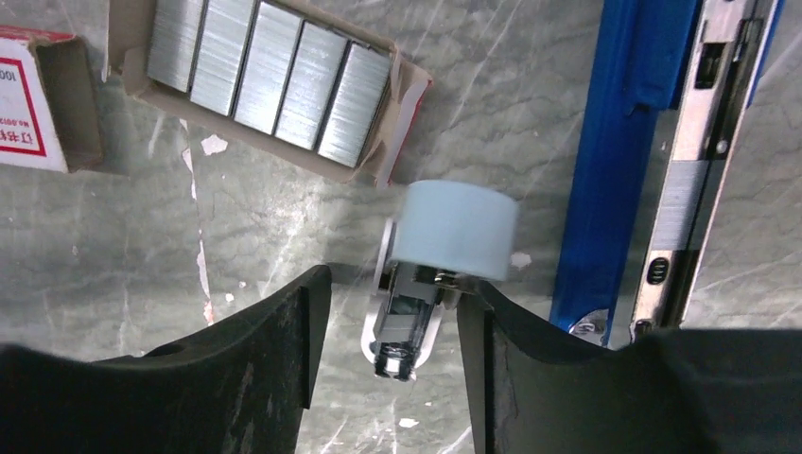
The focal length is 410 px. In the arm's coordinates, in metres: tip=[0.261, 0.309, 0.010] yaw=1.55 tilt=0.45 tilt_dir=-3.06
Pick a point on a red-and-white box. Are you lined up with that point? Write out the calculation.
Red-and-white box: pixel (51, 141)
Spot straight below the gripper: (392, 276)
Gap right in the picture ≈ -0.097 m
Gap up in the picture ≈ 0.052 m
Picture right, in the arm's axes = (cos(yaw), sin(yaw)) = (cos(1.55), sin(1.55)) = (0.021, 1.000)
Picture up, in the arm's axes = (-sin(yaw), cos(yaw)) = (-1.000, 0.021)
Move = gap right · picture right + gap up · picture up = -0.097 · (0.021, 1.000) + 0.052 · (-1.000, 0.021) = (-0.054, -0.096) m
Goal = tip + move = (0.261, 0.309) + (-0.054, -0.096) = (0.207, 0.213) m
Distance to move = √((-0.054)² + (-0.096)²) = 0.110 m
Lined up (within 0.02 m)? 0.110 ≥ 0.02, so no
